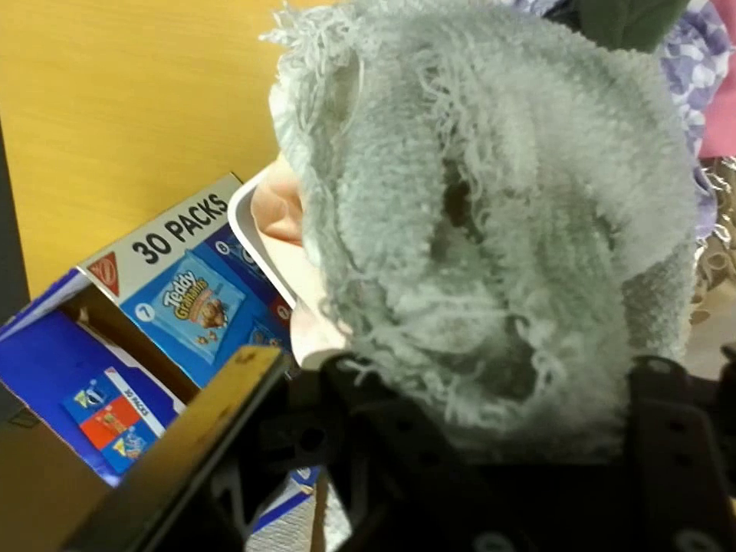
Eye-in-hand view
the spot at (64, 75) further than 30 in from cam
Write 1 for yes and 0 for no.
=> 0
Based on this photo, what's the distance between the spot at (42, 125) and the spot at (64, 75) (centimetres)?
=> About 7.0 cm.
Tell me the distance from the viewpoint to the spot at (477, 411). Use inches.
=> About 4.2 in.
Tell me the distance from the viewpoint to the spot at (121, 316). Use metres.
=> About 0.521 m.
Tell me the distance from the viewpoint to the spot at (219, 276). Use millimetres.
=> About 471 mm.
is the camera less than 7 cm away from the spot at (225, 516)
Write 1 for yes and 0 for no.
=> 0
